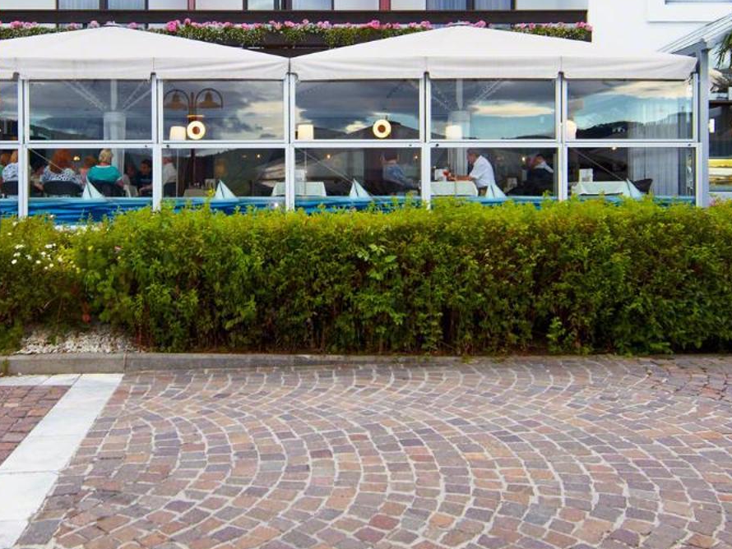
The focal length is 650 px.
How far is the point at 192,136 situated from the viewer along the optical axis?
32.7 ft

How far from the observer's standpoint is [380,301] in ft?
17.6

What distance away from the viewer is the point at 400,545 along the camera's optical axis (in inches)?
118

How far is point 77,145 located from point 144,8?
6477mm

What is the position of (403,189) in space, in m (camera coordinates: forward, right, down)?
(10.63, 0.54, -1.44)

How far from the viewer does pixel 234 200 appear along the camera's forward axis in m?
9.48

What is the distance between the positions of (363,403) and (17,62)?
7.21 m

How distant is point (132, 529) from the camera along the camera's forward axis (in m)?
2.99

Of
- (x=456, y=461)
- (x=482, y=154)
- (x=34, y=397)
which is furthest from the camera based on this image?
(x=482, y=154)

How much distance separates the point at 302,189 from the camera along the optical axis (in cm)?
1023

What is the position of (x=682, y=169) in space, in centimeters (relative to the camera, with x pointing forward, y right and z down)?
(1148, 517, -187)

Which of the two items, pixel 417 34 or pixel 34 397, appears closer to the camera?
pixel 34 397

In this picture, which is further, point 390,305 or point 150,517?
point 390,305

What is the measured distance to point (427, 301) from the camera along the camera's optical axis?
5.50m

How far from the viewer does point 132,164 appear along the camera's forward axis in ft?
32.5

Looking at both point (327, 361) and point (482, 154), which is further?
point (482, 154)

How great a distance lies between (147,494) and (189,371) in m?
1.96

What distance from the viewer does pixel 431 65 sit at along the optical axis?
8.93 m

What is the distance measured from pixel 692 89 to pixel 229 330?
9.17 metres

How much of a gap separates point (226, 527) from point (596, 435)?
224cm

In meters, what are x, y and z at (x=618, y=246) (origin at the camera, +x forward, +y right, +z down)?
(5.72, 2.02, -0.29)

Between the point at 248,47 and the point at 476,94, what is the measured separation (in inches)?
224

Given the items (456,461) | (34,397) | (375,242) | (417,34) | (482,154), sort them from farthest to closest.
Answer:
(482,154), (417,34), (375,242), (34,397), (456,461)
